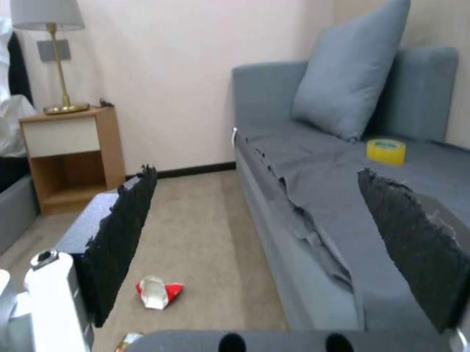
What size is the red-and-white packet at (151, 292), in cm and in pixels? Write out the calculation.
Physical span ≈ 13.9 cm
Opposite edges: (136, 288), (174, 298)
Span in the image = √((174 − 136)² + (298 − 288)²) = 39 px
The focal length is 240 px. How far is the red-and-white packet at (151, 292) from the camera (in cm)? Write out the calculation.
Distance from the camera = focal length × physical span ÷ span in the image = 240 × 13.9 ÷ 39 = 85.5 cm
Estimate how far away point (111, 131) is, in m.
1.550
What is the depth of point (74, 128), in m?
1.324
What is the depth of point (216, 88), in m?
1.722
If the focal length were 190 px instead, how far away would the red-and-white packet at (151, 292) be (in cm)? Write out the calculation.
Distance from the camera = focal length × physical span ÷ span in the image = 190 × 13.9 ÷ 39 = 67.7 cm
